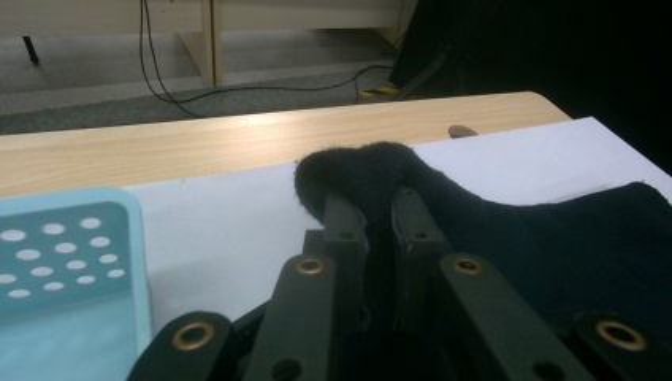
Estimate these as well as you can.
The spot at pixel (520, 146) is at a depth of 43.9 centimeters.
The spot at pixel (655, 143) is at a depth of 92.1 centimeters.
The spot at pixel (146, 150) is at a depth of 32.4 centimeters.
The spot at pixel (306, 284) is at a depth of 6.5 centimeters.
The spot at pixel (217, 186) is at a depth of 29.0 centimeters.
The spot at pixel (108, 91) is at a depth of 131.0 centimeters.
